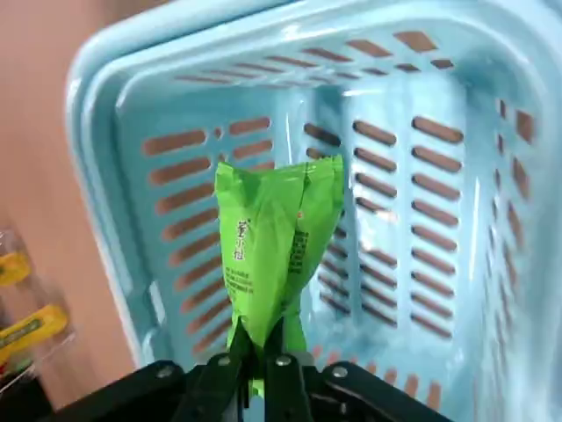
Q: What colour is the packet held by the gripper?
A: The packet is green.
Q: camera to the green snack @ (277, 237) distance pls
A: About 12.5 centimeters
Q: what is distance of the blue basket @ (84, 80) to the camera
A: About 16.2 centimeters
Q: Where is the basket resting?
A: On a brown surface
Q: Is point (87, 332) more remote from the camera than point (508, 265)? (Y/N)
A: Y
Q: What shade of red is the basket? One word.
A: Blue
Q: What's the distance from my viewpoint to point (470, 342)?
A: About 28.8 centimeters
